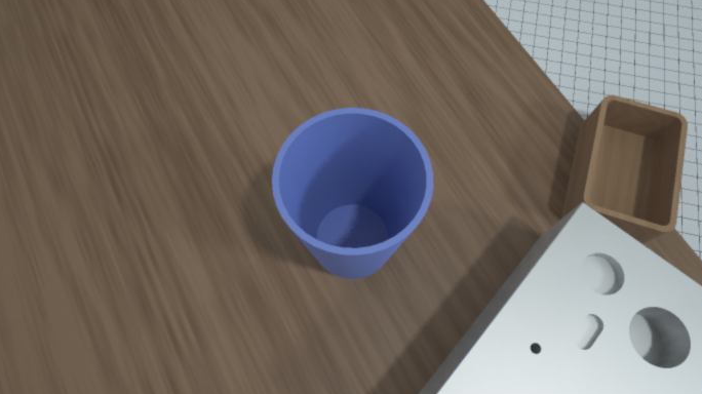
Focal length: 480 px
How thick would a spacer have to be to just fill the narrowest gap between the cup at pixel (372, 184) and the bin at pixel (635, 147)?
~106 millimetres

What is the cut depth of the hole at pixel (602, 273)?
~6 millimetres

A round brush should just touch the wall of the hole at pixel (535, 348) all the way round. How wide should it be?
~5 millimetres

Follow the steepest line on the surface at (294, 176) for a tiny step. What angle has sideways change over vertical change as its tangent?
~7°

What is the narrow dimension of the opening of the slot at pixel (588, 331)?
~9 millimetres

